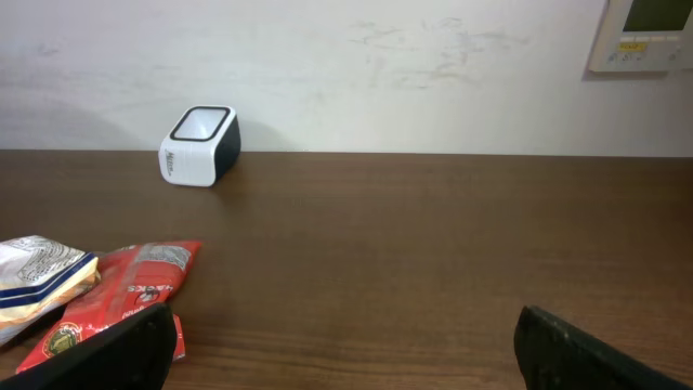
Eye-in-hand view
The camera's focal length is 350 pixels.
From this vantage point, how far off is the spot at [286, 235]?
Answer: It's 16.3 inches away.
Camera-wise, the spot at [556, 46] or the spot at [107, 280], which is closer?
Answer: The nearer one is the spot at [107, 280].
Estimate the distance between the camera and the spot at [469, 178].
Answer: Close to 21.0 inches.
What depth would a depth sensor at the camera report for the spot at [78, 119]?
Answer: That's 25.0 inches.
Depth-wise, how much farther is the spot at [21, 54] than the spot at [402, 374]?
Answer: Approximately 12.8 inches.
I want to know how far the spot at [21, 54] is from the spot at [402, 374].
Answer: Around 30.0 inches.
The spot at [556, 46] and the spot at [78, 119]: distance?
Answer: About 32.0 inches, straight-line.
